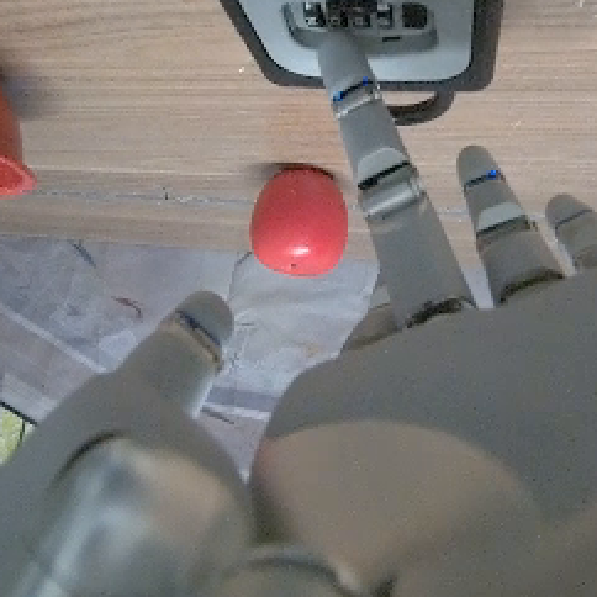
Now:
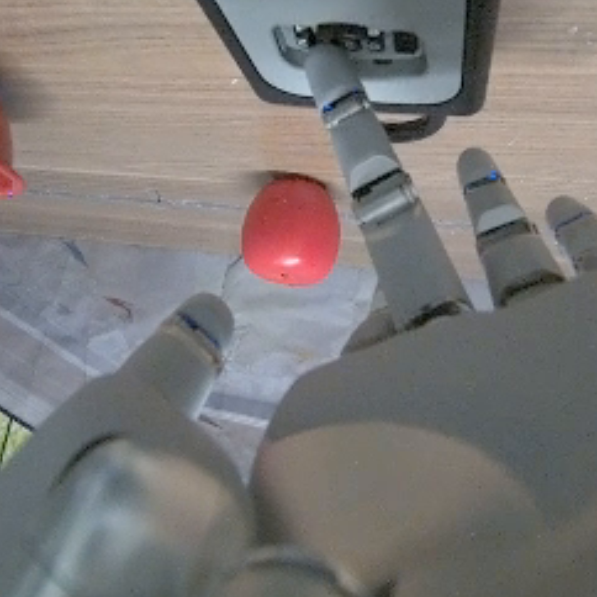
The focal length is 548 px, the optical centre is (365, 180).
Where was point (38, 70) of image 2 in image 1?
[46, 65]
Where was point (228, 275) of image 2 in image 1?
[236, 271]
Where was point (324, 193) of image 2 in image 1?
[331, 184]
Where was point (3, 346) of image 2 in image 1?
[14, 349]
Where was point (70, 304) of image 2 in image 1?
[80, 305]
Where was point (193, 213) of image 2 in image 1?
[200, 209]
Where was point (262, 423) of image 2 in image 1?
[267, 419]
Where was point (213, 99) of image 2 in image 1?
[220, 90]
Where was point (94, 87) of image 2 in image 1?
[102, 81]
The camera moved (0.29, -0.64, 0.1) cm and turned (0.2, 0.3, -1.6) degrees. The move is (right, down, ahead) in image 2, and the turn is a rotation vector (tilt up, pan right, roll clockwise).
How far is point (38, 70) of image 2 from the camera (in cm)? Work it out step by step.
Match in image 1: (46, 65)
Lens distortion: small, but non-square pixels can throw off triangulation
Depth by eye ≈ 30.7 cm
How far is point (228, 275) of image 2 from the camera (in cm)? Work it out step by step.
Match in image 1: (236, 271)
Lens distortion: small, but non-square pixels can throw off triangulation
Depth by eye ≈ 78.6 cm
